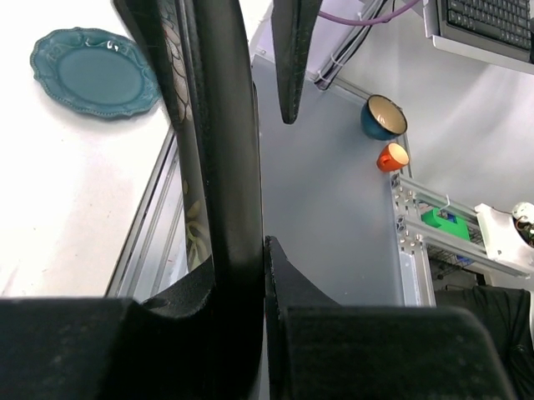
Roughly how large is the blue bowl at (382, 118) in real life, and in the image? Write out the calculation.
Real span ≈ 11.8 cm
Edge pixels: (360, 117), (405, 117)
Span in pixels = 405 - 360 = 45 px
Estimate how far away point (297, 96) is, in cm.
14.9
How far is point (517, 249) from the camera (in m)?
0.781
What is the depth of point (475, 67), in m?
0.877
